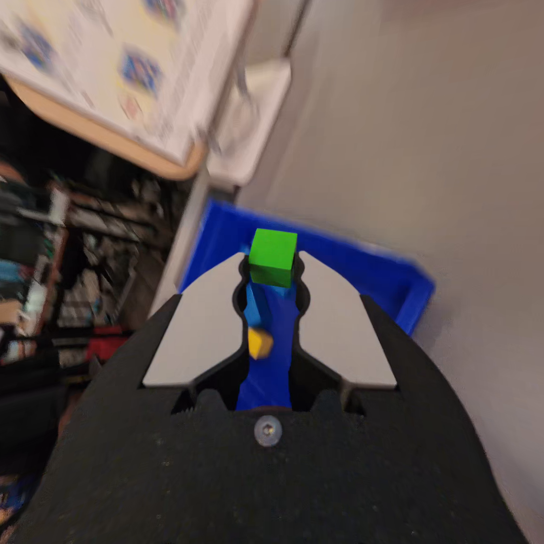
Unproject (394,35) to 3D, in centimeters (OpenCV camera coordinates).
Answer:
(16.4, -31.8, 30.6)

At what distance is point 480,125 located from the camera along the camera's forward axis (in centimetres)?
23.6

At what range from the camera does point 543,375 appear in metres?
0.185

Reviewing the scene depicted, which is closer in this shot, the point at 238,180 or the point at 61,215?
the point at 238,180

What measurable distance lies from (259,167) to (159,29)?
0.218m

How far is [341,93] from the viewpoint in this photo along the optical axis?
346 mm

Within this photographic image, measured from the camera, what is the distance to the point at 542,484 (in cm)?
17.7

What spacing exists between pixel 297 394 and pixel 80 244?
2.620m

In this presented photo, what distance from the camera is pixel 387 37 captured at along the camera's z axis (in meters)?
0.313

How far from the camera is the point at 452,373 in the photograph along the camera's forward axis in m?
0.220

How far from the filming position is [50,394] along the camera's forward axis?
822 mm

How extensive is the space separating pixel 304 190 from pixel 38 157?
5.318 feet

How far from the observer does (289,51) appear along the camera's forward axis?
0.431 metres

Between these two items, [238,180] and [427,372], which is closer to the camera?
[427,372]

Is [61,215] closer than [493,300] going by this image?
No

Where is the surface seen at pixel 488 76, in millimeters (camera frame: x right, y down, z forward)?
(225, -203, 237)

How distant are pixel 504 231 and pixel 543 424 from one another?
0.163m

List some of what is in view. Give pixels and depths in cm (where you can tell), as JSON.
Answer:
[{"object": "blue bin", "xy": [368, 271]}, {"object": "cube", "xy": [273, 259], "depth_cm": 12.6}]
